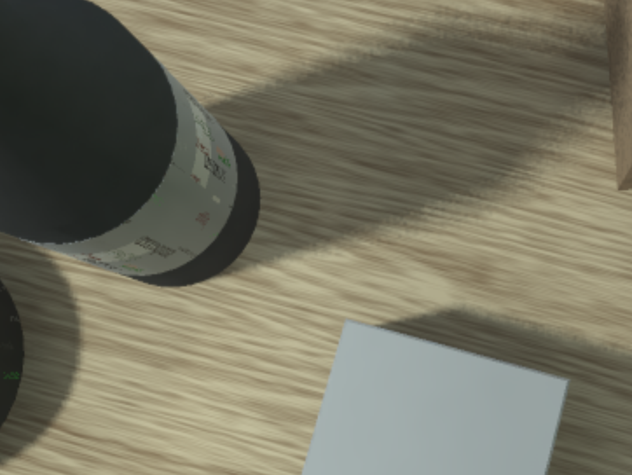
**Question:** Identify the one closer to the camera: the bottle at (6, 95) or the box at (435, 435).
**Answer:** bottle

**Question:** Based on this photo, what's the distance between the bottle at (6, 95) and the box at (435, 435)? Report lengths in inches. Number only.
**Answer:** 6.8

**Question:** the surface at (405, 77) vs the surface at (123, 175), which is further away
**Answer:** surface at (405, 77)

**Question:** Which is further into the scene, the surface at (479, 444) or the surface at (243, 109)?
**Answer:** surface at (243, 109)

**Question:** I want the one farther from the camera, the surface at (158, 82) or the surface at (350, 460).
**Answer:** surface at (350, 460)

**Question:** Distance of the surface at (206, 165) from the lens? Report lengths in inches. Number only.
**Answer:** 14.0

